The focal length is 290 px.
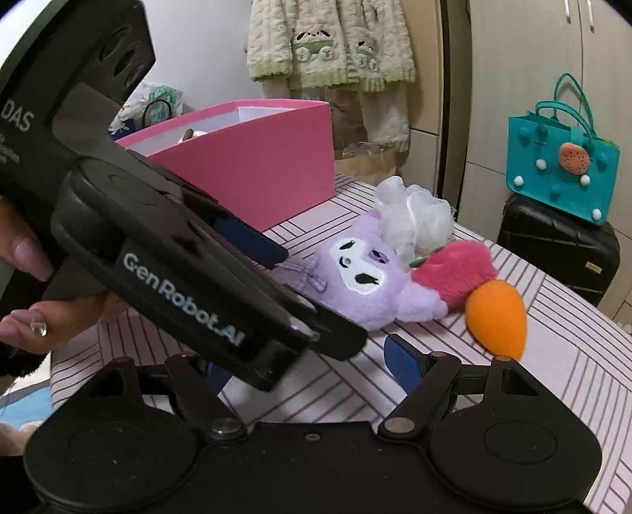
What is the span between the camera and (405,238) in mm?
215

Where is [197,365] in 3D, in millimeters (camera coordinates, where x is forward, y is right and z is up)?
(90, -38, -30)

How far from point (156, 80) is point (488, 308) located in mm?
1457

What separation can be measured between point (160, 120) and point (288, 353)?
132.3cm

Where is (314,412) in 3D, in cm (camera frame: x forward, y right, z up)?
(14.7, 0.2, -7.3)

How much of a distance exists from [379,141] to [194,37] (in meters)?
0.99

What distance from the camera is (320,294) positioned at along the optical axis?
17.4 centimetres

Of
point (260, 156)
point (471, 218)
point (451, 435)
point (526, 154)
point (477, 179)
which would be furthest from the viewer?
point (471, 218)

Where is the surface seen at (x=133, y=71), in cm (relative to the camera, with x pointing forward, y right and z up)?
(9.7, -8.6, 9.9)

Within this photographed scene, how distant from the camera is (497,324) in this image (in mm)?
148

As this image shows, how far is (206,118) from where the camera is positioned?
0.36m

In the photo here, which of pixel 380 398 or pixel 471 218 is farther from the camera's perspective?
pixel 471 218

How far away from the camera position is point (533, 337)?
0.530ft

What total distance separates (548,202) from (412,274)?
25.15 inches

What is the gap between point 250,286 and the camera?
82 millimetres

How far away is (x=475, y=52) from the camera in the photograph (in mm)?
575

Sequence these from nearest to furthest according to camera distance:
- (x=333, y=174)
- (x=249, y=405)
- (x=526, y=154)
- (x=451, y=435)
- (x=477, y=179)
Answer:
1. (x=451, y=435)
2. (x=249, y=405)
3. (x=333, y=174)
4. (x=526, y=154)
5. (x=477, y=179)

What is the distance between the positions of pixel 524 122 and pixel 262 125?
62.7 cm

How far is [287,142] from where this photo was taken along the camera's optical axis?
25.1 cm

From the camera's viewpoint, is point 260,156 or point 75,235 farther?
point 260,156

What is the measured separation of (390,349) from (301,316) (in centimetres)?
5.2

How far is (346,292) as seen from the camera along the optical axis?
0.552ft

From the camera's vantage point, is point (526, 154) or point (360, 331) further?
point (526, 154)
